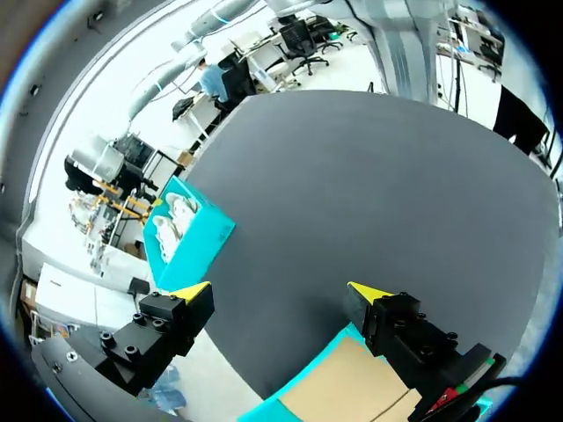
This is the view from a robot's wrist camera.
- camera-to-spot at pixel 193,143 distance (centimetres): 284.6
- deeper of the spot at pixel 202,215 and the spot at pixel 167,217: spot at pixel 167,217
- the spot at pixel 254,208 camera range (centimetres): 55.0
- depth to the spot at pixel 274,334 (centimetres): 36.3
- the spot at pixel 277,80 range from camera (centimetres): 248.8
